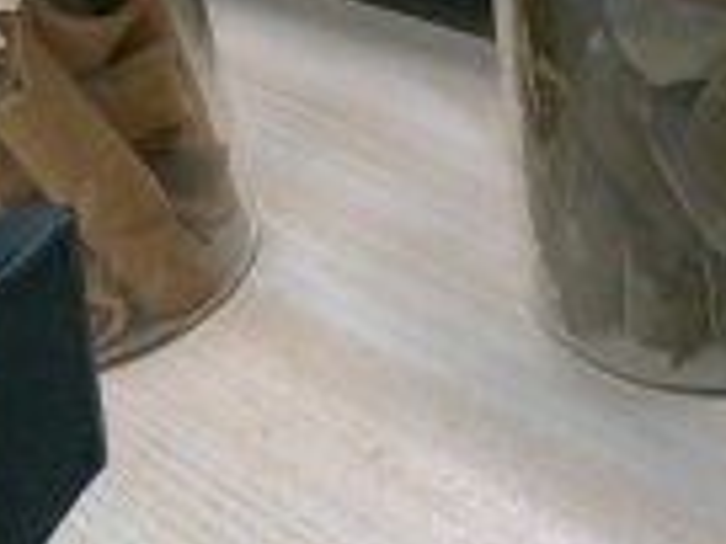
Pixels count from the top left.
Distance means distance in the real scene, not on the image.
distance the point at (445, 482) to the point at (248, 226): 61 millimetres
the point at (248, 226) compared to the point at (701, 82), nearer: the point at (701, 82)
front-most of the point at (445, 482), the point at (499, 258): the point at (445, 482)
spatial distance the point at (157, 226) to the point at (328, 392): 35 millimetres
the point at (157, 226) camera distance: 179 millimetres
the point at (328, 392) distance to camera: 176 millimetres
